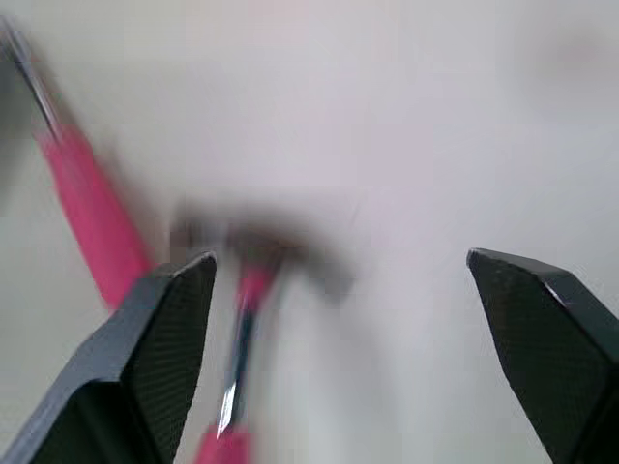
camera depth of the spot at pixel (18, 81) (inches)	7
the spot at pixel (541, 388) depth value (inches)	3
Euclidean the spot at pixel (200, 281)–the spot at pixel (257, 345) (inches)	3
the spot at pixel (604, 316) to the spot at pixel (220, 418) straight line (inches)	5
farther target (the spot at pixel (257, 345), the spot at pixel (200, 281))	spot at pixel (257, 345)
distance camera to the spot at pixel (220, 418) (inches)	5
